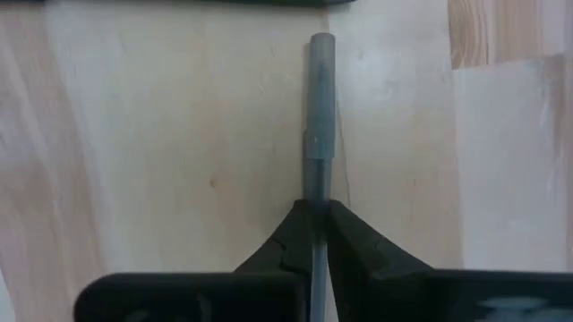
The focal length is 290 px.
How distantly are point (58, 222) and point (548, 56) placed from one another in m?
0.176

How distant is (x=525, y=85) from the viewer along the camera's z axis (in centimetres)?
10.1

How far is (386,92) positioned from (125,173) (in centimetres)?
9.1

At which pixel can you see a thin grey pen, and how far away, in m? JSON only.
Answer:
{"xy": [319, 106], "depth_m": 0.095}

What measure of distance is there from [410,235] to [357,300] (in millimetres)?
54

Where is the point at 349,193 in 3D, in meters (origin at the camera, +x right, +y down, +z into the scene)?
(0.022, 0.011, 0.102)

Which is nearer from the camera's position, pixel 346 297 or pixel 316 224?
pixel 346 297

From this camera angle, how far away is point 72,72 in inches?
3.50

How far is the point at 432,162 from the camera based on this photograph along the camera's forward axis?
0.338 feet

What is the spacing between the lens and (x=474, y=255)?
111 mm

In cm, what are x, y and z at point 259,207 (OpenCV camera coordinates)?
(-1.0, 1.6, 10.0)

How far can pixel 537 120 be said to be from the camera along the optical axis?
0.104 metres

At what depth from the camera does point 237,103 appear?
9.4 centimetres

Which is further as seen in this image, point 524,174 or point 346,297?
point 524,174

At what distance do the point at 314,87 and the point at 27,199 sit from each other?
0.329 feet

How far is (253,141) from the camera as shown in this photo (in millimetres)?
97

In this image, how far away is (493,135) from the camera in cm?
10.3
